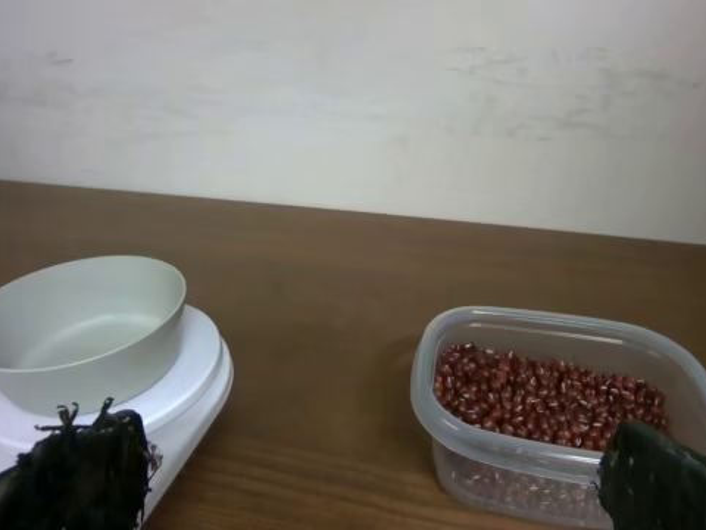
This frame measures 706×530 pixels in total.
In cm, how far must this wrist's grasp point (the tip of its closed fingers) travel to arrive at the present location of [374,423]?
23.9

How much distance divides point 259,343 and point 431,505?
19.2 cm

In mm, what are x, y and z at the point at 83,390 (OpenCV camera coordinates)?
(-144, 67, 263)

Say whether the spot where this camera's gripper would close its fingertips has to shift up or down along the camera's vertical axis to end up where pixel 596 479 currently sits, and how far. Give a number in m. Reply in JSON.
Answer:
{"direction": "down", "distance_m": 0.061}

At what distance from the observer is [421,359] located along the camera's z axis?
0.870 feet

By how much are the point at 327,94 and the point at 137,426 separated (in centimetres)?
54.3

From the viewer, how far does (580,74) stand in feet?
1.657

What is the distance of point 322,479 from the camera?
285mm

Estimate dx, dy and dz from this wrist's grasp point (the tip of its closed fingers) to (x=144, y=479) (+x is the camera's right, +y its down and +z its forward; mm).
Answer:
(-47, 7, 1)

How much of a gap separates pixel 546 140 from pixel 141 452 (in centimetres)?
55.6

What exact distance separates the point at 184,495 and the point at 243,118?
0.471 m

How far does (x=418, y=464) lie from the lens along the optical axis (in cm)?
29.3

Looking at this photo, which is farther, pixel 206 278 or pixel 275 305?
pixel 206 278

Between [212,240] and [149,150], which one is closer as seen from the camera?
[212,240]

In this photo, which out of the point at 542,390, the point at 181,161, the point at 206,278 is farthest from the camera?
the point at 181,161

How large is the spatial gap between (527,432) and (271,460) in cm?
15.5

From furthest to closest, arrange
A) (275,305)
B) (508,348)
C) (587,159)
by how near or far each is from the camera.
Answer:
(587,159) > (275,305) > (508,348)

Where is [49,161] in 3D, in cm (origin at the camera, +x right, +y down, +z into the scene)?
(-44.3, -15.2, 72.1)

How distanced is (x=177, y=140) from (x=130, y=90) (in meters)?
0.083

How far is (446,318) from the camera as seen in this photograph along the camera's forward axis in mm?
302

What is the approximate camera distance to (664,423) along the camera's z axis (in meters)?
0.262

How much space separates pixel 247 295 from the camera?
46.3 centimetres

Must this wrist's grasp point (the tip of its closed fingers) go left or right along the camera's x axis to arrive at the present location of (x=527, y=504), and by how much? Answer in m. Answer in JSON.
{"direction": "right", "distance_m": 0.086}

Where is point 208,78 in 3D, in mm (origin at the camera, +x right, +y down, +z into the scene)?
(-180, -233, 607)

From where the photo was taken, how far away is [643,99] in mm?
501

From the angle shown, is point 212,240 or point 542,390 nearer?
point 542,390

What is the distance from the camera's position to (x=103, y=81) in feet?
2.107
